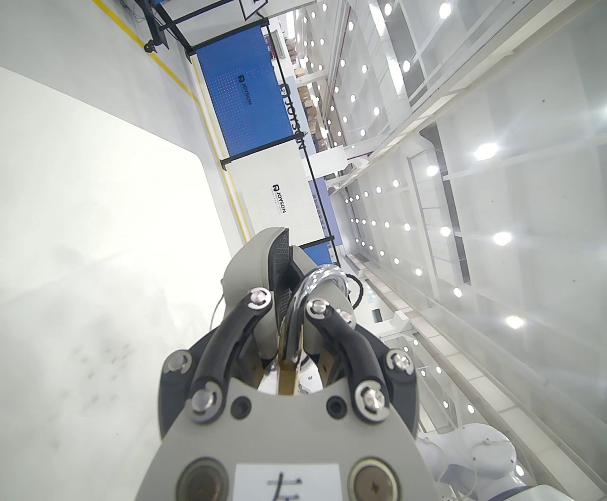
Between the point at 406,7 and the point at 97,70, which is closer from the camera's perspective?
the point at 97,70

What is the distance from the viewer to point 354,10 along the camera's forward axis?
667.5 centimetres

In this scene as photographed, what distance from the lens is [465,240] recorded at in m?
6.611

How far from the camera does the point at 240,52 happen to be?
9.810 feet

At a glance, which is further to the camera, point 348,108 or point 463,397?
point 348,108

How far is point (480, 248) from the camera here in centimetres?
620.4

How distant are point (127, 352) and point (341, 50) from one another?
10.632 metres

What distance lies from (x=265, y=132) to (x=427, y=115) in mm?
5619

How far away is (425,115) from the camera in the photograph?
626.9 centimetres

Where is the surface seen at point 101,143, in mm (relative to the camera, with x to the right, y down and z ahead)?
(-285, -159, 317)

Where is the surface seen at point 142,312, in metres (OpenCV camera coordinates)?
(-0.217, 0.087, 0.317)

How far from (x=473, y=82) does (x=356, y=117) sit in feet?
13.523

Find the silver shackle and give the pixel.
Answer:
(322,279)

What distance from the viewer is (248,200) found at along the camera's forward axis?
3374 millimetres

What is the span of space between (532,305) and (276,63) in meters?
7.522

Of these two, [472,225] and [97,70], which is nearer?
[97,70]

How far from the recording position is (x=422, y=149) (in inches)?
275.06

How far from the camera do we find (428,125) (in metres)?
6.688
